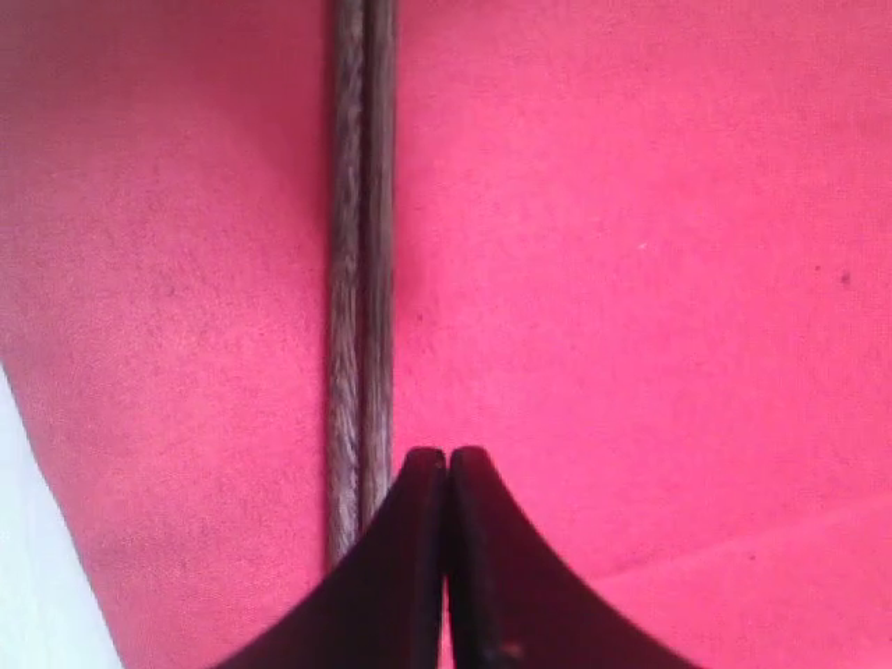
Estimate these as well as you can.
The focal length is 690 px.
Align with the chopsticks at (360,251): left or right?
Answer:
That's left.
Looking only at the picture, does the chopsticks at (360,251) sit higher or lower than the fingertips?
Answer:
The chopsticks at (360,251) is higher in the picture.
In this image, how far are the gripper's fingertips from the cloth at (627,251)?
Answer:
7.3 cm in a straight line.
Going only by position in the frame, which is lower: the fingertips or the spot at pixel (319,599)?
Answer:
The spot at pixel (319,599) is lower in the frame.
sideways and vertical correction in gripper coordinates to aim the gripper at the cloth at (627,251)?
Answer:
The sideways and vertical offset from the gripper's axis to the cloth at (627,251) is 4.4 cm to the right and 2.9 cm up.
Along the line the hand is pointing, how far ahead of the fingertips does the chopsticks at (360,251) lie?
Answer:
4.3 cm in the pointing direction.
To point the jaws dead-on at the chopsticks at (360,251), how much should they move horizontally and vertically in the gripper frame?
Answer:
You'd move 1.7 cm to the left and 3.1 cm up.
